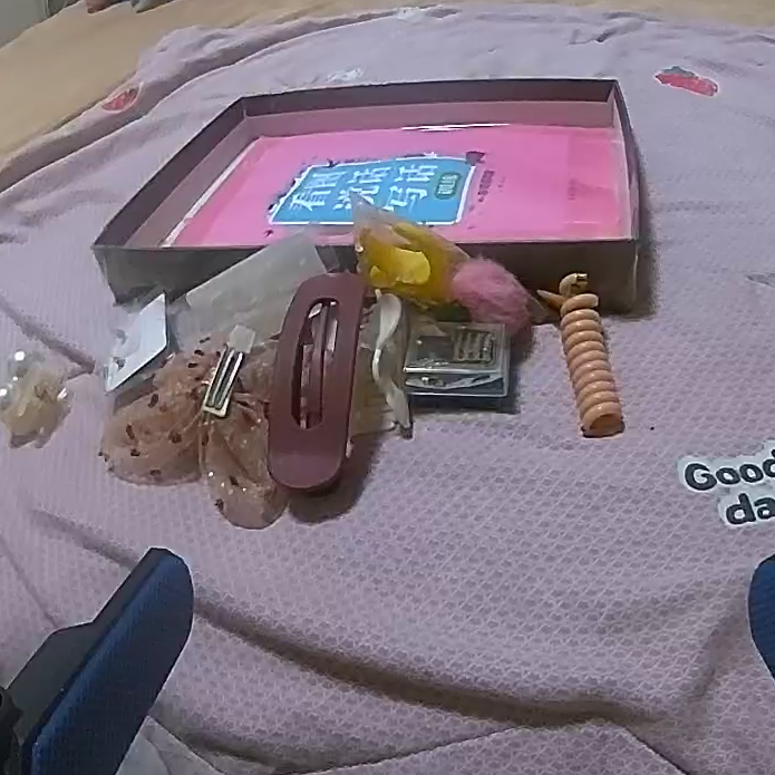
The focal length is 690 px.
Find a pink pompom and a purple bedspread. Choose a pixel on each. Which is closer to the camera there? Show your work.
Pink pompom: at (481, 288), depth ~ 30.1 cm
Purple bedspread: at (468, 706), depth ~ 20.8 cm
Compare the depths: 20.8 < 30.1
Closer: purple bedspread
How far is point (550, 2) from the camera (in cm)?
79.9
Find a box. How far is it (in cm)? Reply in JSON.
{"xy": [524, 172], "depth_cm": 43.8}
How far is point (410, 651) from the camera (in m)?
0.214
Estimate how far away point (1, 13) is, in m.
2.047
